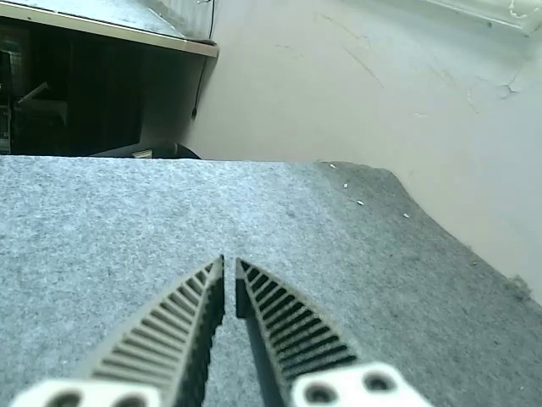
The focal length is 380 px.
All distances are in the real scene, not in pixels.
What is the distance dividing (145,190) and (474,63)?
468mm

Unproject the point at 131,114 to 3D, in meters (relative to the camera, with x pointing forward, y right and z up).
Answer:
(1.133, -0.409, 0.277)

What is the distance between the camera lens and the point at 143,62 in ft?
3.48

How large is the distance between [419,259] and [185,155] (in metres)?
0.55

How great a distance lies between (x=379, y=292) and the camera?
0.32 m

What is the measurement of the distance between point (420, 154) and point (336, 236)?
298 millimetres

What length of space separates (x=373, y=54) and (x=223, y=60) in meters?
0.49

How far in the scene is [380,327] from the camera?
29.3 cm

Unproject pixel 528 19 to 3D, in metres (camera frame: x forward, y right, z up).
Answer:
(0.465, 0.317, 0.230)

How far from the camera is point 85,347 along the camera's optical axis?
0.22m

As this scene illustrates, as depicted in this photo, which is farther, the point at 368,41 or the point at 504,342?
the point at 368,41

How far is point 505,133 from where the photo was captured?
0.51 meters

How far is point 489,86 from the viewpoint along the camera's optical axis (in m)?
0.51

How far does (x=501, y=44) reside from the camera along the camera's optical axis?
1.635 ft

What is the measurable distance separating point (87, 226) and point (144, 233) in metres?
0.04

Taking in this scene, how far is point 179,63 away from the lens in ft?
3.65

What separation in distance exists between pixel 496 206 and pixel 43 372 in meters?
0.53

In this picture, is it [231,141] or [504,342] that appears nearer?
[504,342]

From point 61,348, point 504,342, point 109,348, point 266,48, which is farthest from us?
point 266,48

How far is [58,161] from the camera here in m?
0.34

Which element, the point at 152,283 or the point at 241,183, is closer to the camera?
the point at 152,283

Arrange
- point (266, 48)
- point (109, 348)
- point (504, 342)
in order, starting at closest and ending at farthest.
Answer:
point (109, 348) < point (504, 342) < point (266, 48)

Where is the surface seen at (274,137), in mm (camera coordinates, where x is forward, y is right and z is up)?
(872, 11, 160)
